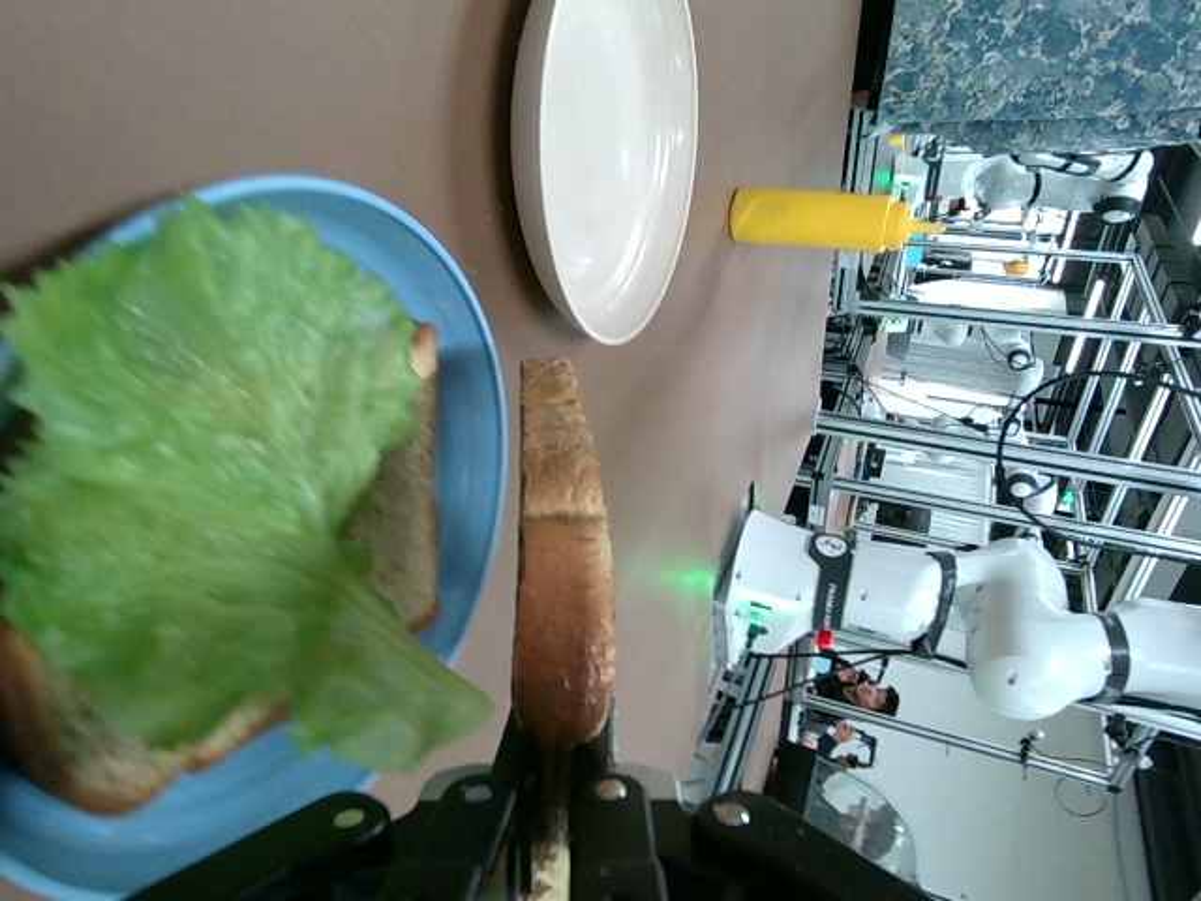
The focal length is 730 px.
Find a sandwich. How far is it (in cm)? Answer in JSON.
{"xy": [218, 507], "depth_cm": 16.1}
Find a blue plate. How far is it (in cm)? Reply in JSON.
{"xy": [64, 853], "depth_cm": 16.6}
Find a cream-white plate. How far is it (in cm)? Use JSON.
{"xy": [607, 66], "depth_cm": 37.5}
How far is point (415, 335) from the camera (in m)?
0.23
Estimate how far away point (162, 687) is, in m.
0.16
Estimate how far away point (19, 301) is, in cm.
14.1
